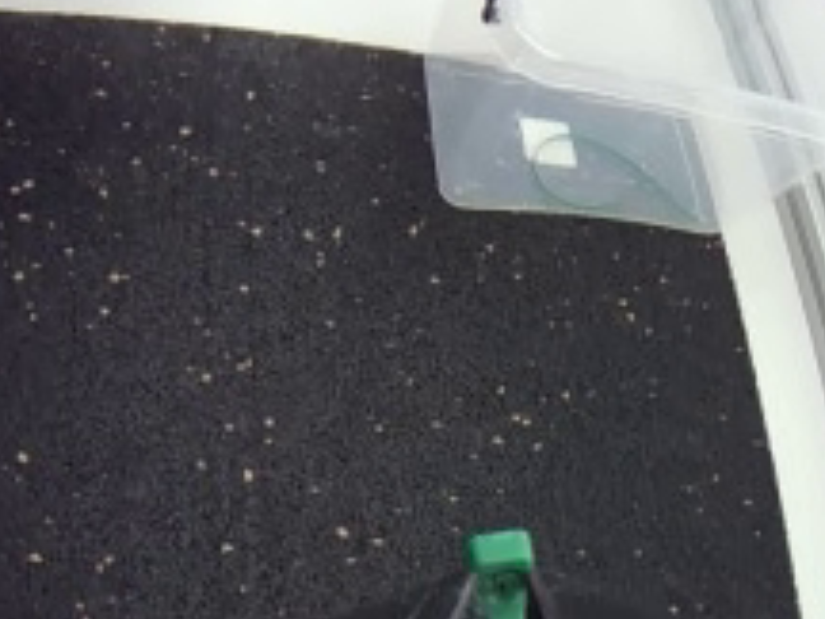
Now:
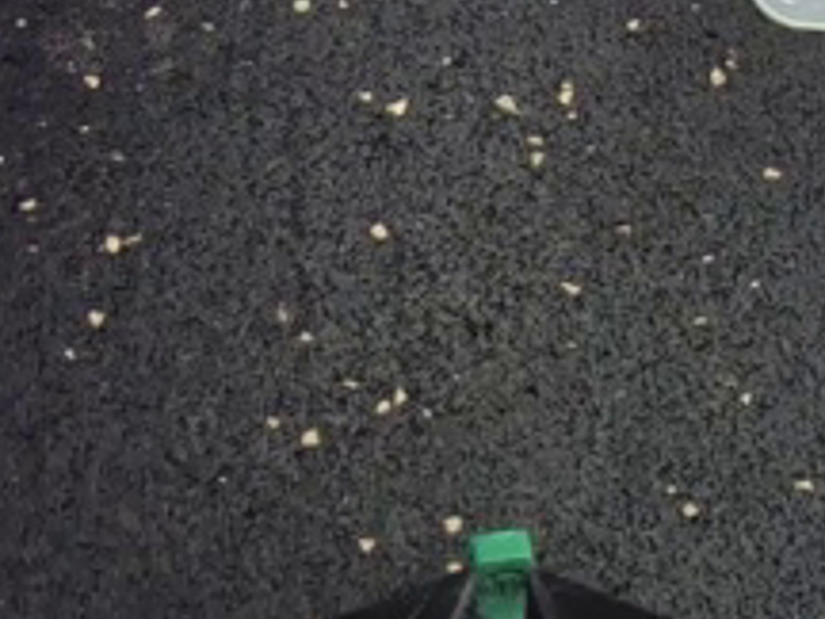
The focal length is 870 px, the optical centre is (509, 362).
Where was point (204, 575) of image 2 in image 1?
[151, 434]
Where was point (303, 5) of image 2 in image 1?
[214, 172]
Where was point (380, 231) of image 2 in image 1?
[245, 288]
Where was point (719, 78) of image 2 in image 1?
[414, 231]
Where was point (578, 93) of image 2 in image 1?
[343, 233]
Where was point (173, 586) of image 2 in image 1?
[136, 439]
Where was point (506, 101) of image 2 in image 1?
[308, 234]
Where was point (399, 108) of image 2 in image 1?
[257, 232]
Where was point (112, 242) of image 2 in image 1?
[114, 277]
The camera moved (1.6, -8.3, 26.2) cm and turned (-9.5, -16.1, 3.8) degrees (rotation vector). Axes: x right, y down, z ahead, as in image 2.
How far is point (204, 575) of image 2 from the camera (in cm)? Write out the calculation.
Same point in image 1: (151, 434)
Lens distortion: too large to triangulate
Depth by eye ~ 20.8 cm
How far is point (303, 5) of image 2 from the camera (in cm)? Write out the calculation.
Same point in image 1: (214, 172)
Lens distortion: too large to triangulate
Depth by eye ~ 25.1 cm
